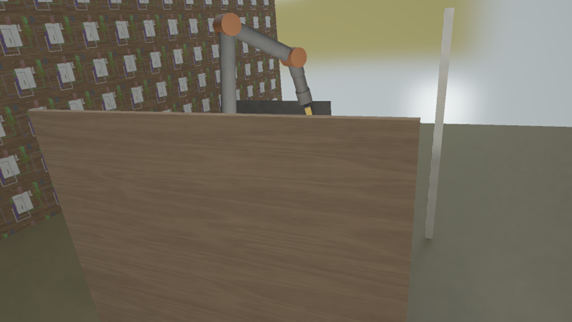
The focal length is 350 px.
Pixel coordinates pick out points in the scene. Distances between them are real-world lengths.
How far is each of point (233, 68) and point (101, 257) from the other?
735 millimetres

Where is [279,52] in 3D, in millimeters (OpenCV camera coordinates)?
(-24, -386, 1227)

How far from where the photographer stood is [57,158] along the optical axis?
0.959 metres

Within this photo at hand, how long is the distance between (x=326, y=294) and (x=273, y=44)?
839 millimetres

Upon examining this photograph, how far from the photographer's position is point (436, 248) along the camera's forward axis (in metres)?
2.473

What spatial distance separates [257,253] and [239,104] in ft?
3.425

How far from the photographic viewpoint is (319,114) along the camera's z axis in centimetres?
157.6

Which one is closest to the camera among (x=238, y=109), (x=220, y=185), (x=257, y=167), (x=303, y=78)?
(x=257, y=167)

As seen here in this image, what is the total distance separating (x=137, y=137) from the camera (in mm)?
818

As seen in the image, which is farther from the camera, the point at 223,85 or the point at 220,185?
the point at 223,85

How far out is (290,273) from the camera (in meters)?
0.799

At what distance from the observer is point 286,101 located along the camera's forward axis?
161.4 cm

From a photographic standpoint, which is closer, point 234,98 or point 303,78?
point 234,98

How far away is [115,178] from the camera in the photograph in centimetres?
90.0

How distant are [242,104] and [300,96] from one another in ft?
1.487

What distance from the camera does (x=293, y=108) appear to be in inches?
63.58

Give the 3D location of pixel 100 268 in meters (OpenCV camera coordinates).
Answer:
(-0.578, 0.333, 1.078)

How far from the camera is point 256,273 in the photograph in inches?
33.06

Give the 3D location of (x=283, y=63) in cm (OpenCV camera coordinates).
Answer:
(-1.1, -36.5, 129.6)

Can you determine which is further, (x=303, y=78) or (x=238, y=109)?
(x=238, y=109)

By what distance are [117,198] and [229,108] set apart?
47.8cm

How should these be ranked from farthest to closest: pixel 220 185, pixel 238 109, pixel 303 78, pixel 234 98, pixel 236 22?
pixel 238 109
pixel 303 78
pixel 234 98
pixel 236 22
pixel 220 185

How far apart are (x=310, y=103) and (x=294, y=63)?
351mm
